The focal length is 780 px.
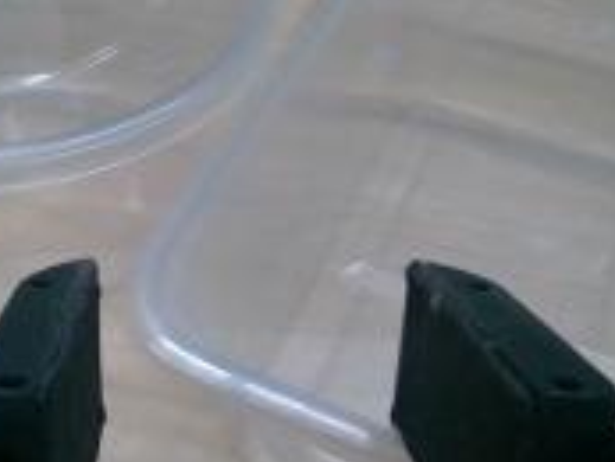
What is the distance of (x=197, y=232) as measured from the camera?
211 mm

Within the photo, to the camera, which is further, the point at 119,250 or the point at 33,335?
the point at 119,250

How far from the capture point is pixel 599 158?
0.248 meters

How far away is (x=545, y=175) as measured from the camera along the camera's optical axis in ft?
0.789

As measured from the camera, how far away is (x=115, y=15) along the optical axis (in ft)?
0.890

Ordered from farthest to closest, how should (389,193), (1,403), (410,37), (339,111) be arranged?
(410,37)
(339,111)
(389,193)
(1,403)

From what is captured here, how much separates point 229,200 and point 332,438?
7.7cm

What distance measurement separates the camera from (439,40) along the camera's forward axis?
11.01 inches

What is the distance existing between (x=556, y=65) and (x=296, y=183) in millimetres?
106

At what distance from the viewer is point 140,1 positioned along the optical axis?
0.912 feet

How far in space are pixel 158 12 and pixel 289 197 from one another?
0.097 m

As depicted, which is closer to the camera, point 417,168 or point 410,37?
point 417,168

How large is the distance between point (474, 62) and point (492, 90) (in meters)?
0.015

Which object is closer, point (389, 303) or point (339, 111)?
point (389, 303)

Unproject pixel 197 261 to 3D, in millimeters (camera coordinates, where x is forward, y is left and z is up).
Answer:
(204, 30, -8)

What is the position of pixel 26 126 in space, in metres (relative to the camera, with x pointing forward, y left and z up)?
(0.230, 0.086, 0.032)

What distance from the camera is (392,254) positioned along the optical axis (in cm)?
21.4

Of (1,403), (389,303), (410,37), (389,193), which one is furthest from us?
(410,37)

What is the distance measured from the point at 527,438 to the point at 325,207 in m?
0.149

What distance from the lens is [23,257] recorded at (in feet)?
0.647

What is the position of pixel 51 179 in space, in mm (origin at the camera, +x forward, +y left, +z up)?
(217, 74, 15)

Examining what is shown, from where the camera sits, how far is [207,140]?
23.5cm

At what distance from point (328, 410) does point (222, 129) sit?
3.90 inches
